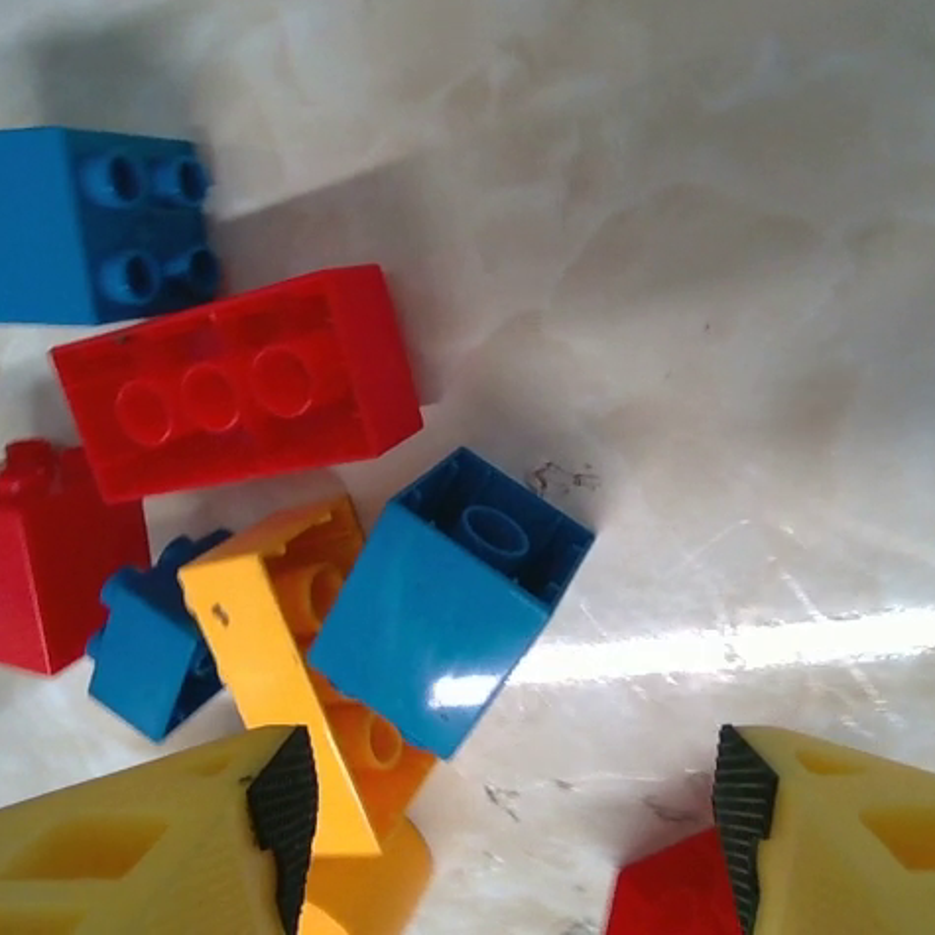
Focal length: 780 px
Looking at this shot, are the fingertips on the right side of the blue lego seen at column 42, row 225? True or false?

true

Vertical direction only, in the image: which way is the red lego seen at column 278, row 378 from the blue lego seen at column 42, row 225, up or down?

down

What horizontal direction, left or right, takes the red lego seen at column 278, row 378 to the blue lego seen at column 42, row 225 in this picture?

left

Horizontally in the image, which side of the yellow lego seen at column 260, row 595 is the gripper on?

right

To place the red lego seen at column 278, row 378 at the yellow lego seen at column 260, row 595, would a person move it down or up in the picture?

down

